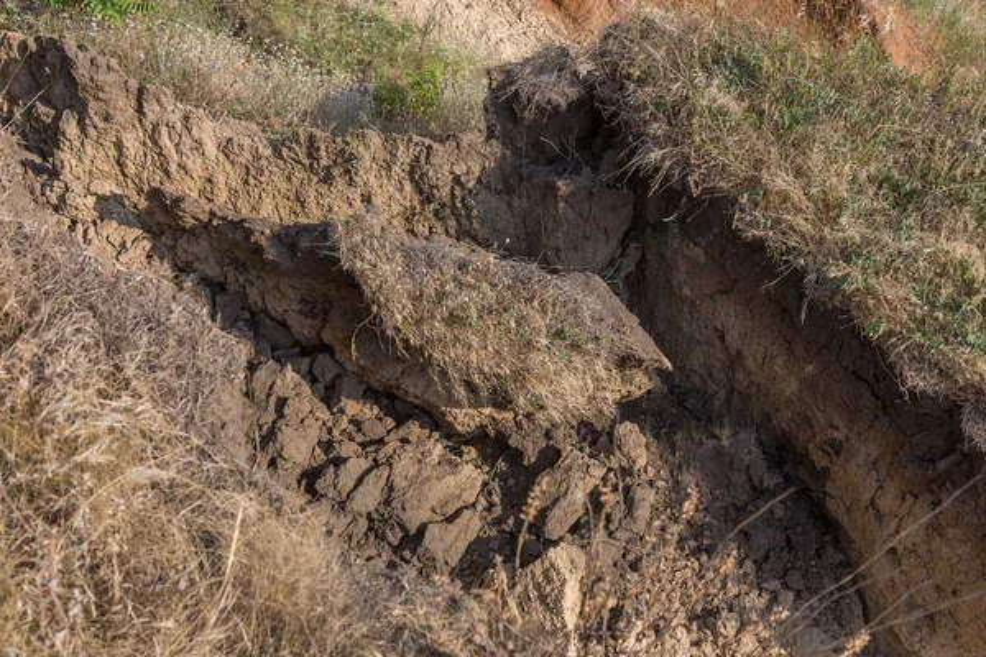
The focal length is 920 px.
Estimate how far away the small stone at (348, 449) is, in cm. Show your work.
Opposite edges: (335, 450), (362, 449)
Real span: about 12.2 cm
Span in the image = sqrt((362 - 335)^2 + (450 - 449)^2) = 27 px
Depth = focal length * real span / span in the image = 920 * 12.2 / 27 = 415.7 cm
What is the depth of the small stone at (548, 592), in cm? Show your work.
Opposite edges: (563, 541), (563, 631)
Real span: about 37.9 cm
Span in the image = 631 - 541 = 90 px
Depth = focal length * real span / span in the image = 920 * 37.9 / 90 = 387.4 cm
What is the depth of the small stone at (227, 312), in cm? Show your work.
Opposite edges: (229, 293), (229, 328)
Real span: about 16.5 cm
Span in the image = 328 - 293 = 35 px
Depth = focal length * real span / span in the image = 920 * 16.5 / 35 = 433.7 cm
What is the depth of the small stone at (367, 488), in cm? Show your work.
Opposite edges: (388, 466), (351, 513)
Real span: about 26.2 cm
Span in the image = sqrt((388 - 351)^2 + (513 - 466)^2) = 60 px
Depth = focal length * real span / span in the image = 920 * 26.2 / 60 = 401.7 cm
